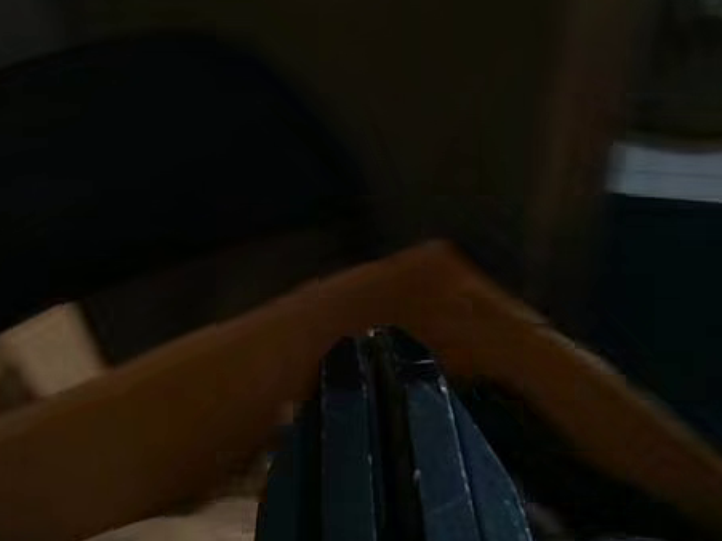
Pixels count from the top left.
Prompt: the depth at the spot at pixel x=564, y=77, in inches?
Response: Around 19.9 in.

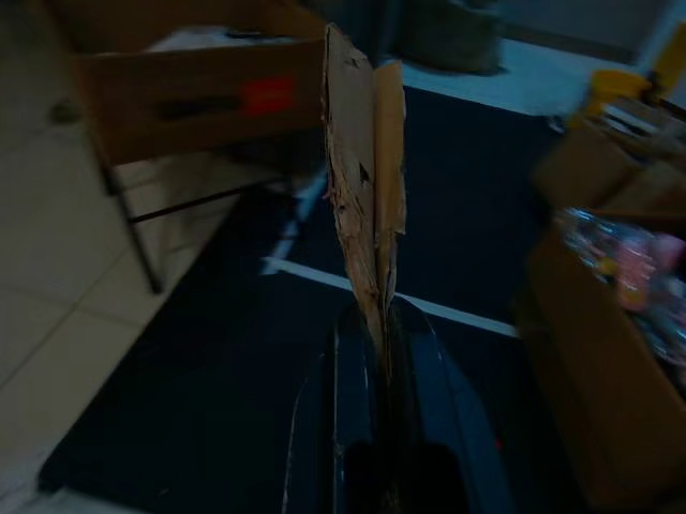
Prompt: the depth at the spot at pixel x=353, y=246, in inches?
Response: Around 3.9 in.

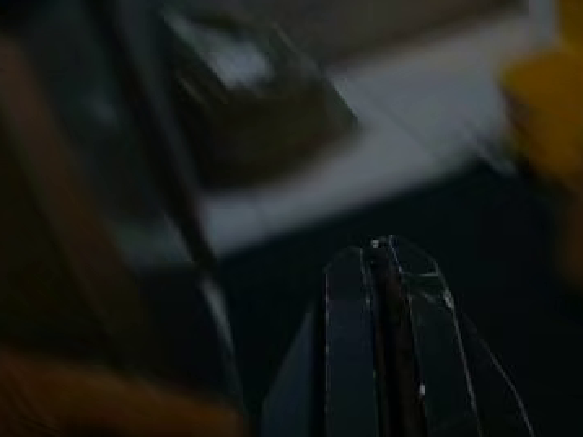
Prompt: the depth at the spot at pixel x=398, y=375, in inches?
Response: Around 3.0 in.

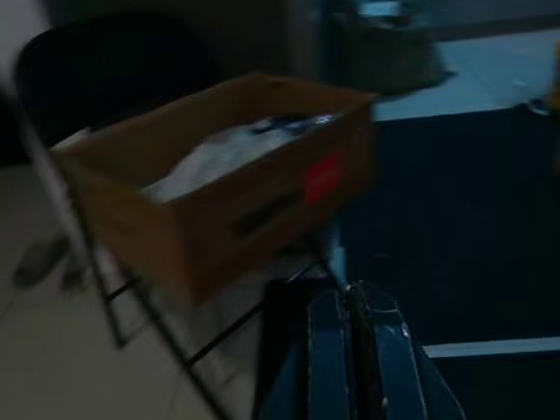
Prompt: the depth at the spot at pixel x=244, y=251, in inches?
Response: Around 30.7 in.

